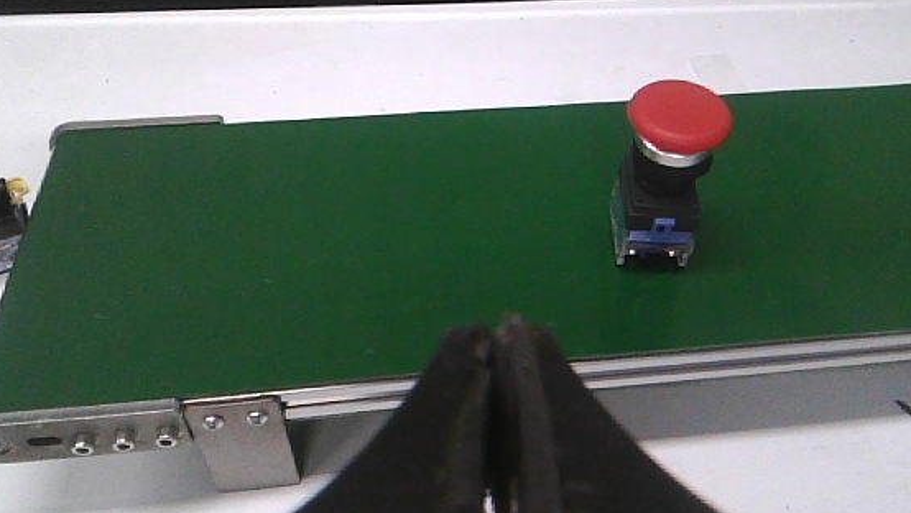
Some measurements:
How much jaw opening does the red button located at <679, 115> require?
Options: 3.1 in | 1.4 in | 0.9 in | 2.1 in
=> 1.4 in
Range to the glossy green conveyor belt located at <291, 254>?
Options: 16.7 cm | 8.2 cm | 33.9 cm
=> 33.9 cm
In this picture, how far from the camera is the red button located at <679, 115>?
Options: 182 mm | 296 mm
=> 296 mm
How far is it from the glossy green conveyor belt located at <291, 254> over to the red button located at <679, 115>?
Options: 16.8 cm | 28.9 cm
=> 16.8 cm
